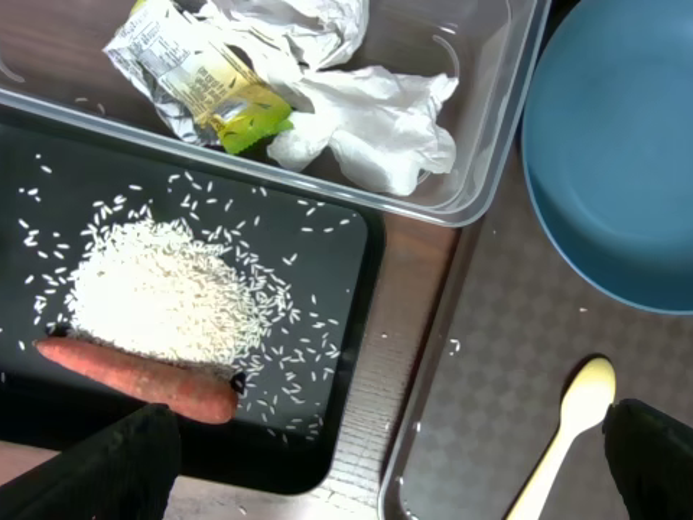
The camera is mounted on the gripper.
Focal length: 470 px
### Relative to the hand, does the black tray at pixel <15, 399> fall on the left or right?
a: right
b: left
b

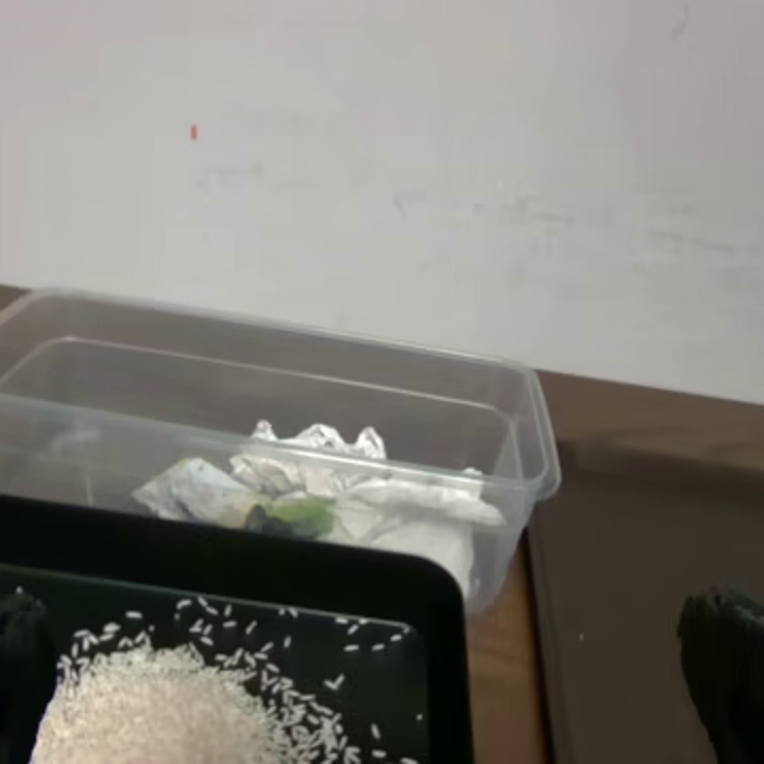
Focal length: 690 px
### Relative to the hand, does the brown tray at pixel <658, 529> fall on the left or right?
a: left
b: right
b

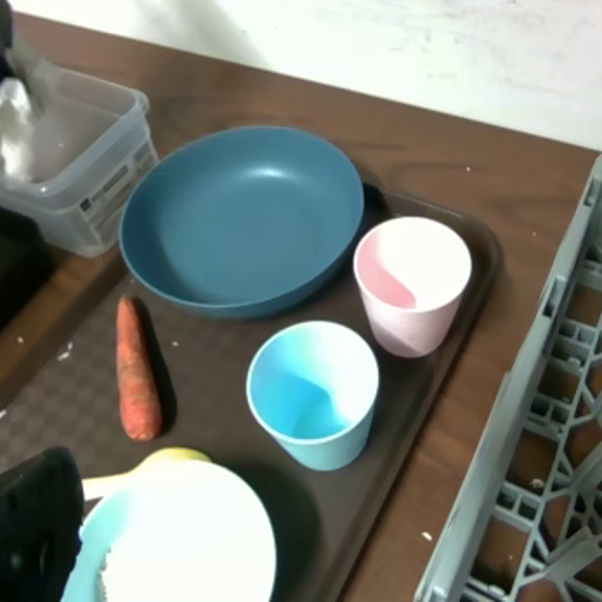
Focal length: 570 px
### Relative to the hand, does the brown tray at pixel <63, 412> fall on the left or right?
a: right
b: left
b

